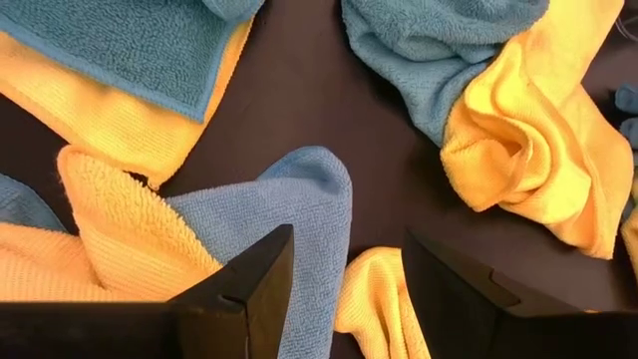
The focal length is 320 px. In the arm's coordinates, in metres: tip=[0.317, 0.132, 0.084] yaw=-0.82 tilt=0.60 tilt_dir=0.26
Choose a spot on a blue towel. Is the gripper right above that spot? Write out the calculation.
Blue towel: pixel (299, 200)
Where the gripper would land: (306, 235)
Offset right in the picture ~ -0.003 m
Offset up in the picture ~ 0.018 m
Picture right, in the arm's axes = (cos(yaw), sin(yaw)) = (cos(-0.82), sin(-0.82)) = (0.682, -0.731)
Picture up, in the arm's axes = (-sin(yaw), cos(yaw)) = (0.731, 0.682)
Move = offset right * picture right + offset up * picture up = -0.003 * (0.682, -0.731) + 0.018 * (0.731, 0.682) = (0.011, 0.014) m
New position = tip + move = (0.317, 0.132) + (0.011, 0.014) = (0.328, 0.146) m
Distance to move = sqrt(0.011**2 + 0.014**2) = 0.018 m
Lined up (within 0.02 m)? 0.018 < 0.02, so yes
